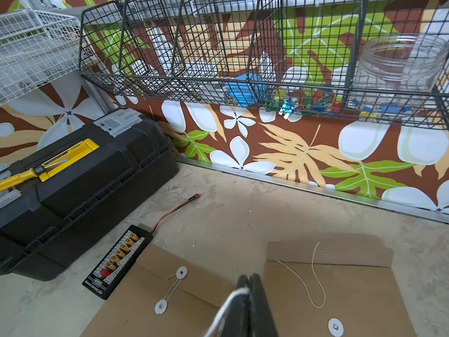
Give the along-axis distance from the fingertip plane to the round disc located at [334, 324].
The round disc located at [334, 324] is 128 mm ahead.
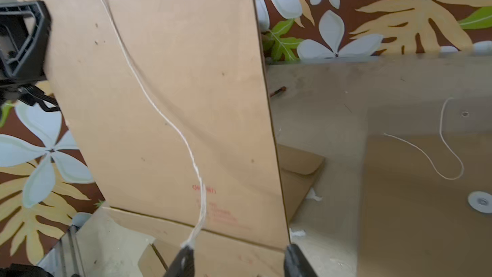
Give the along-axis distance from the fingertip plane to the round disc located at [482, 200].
The round disc located at [482, 200] is 136 mm ahead.
